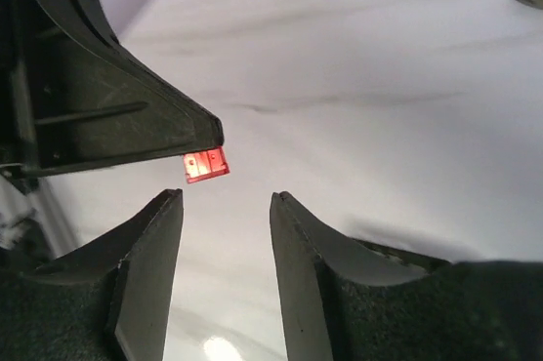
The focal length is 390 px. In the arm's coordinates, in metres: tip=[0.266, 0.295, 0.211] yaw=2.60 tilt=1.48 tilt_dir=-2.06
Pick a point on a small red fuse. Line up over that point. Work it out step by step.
Small red fuse: at (203, 165)
Where the gripper would land: (360, 298)
Gap right in the image ≈ -0.006 m
Gap up in the image ≈ 0.016 m
Image right, in the arm's axes = (cos(yaw), sin(yaw)) = (cos(2.60), sin(2.60)) = (-0.857, 0.516)
Image up, in the arm's axes = (-sin(yaw), cos(yaw)) = (-0.516, -0.857)
Move = gap right · image right + gap up · image up = -0.006 · (-0.857, 0.516) + 0.016 · (-0.516, -0.857) = (-0.003, -0.017) m
New position = tip + move = (0.266, 0.295) + (-0.003, -0.017) = (0.263, 0.278) m
Distance to move = √((-0.003)² + (-0.017)²) = 0.017 m
Already lined up (within 0.02 m)? 0.017 < 0.02, so yes
